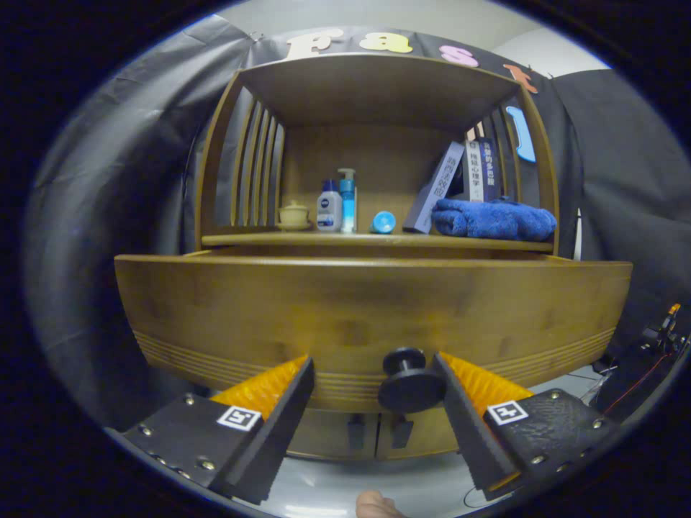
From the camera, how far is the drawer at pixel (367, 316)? 13.2 cm
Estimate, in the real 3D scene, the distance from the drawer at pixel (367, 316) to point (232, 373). 11.9 cm
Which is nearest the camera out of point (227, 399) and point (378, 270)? point (227, 399)
